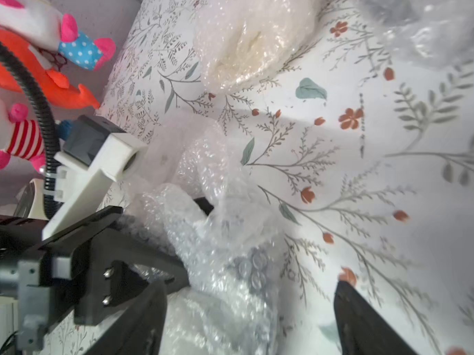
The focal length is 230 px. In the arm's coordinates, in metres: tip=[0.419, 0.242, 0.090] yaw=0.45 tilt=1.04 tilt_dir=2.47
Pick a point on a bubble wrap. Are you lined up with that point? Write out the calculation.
Bubble wrap: at (222, 319)
Going straight down, the gripper lands at: (320, 289)
Offset right in the image ≈ -0.060 m
Offset up in the image ≈ -0.018 m
Image right, in the arm's axes = (cos(yaw), sin(yaw)) = (cos(0.45), sin(0.45)) = (0.900, 0.435)
Image up, in the arm's axes = (-sin(yaw), cos(yaw)) = (-0.435, 0.900)
Move = offset right * image right + offset up * image up = -0.060 * (0.900, 0.435) + (-0.018) * (-0.435, 0.900) = (-0.046, -0.042) m
Goal = tip + move = (0.419, 0.242) + (-0.046, -0.042) = (0.373, 0.200) m
Distance to move = sqrt((-0.046)^2 + (-0.042)^2) = 0.062 m
Lined up (within 0.02 m)? 0.062 >= 0.02, so no
